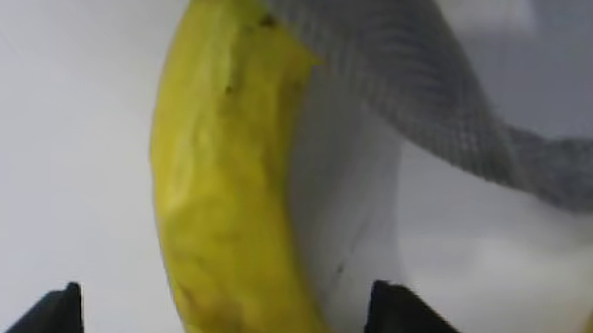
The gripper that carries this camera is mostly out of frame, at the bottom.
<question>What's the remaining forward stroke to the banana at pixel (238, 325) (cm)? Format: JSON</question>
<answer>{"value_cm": 1.9}</answer>
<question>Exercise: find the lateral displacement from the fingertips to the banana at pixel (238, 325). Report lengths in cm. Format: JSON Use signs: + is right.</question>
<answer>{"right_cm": 0.4}</answer>
